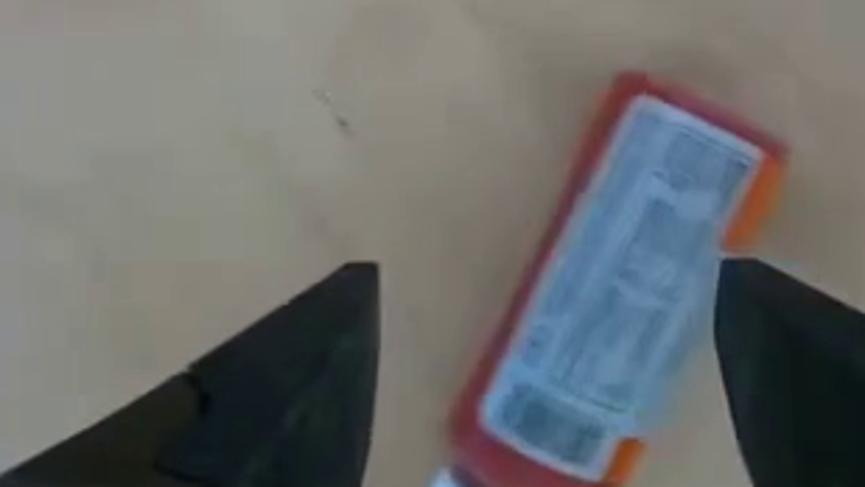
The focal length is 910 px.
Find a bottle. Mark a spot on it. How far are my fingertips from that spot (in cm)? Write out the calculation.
Where the fingertips would meet: pixel (560, 305), depth ≈ 11.0 cm
Bottle: pixel (676, 174), depth ≈ 14.7 cm
Forward = object depth - fingertip depth = 14.7 - 11.0 = 3.7 cm
Right of the fingertips ≈ 2.2 cm
Down from the fingertips ≈ -1.5 cm
Distance = √(forward² + right² + down²) = √(3.7² + 2.2² + (-1.5)²) = 4.6 cm
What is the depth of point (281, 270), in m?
0.18
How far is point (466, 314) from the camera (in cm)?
18.3
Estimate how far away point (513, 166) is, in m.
0.18
